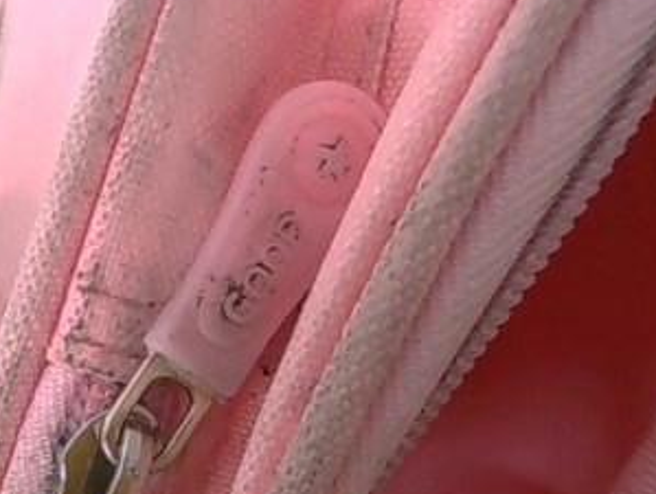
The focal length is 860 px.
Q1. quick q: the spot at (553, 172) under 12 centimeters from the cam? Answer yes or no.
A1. yes

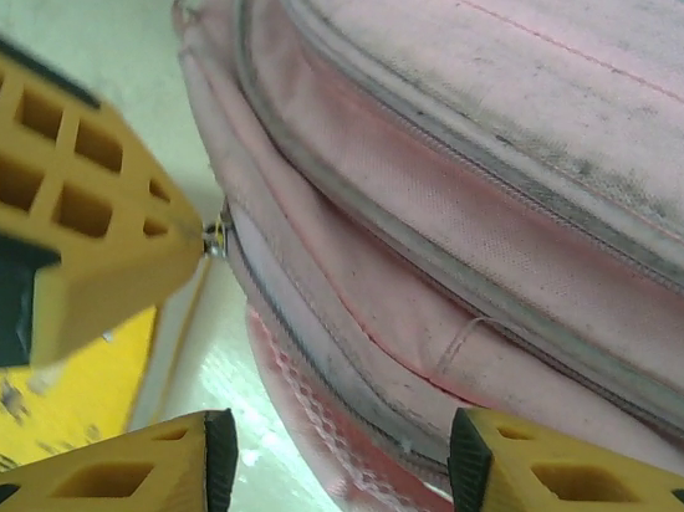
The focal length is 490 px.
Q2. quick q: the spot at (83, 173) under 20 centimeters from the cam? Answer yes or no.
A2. yes

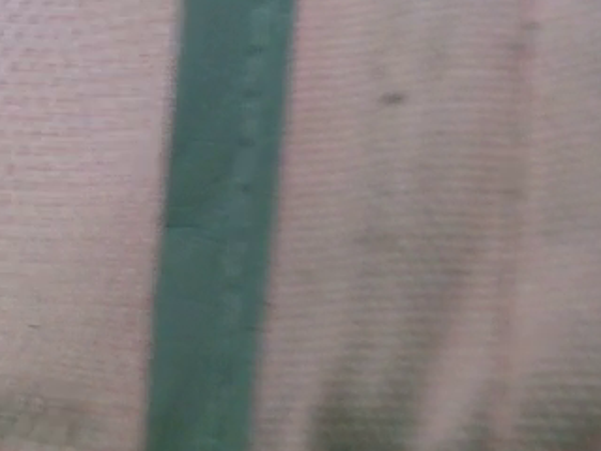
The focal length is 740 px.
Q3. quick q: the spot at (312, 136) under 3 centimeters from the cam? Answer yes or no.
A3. no

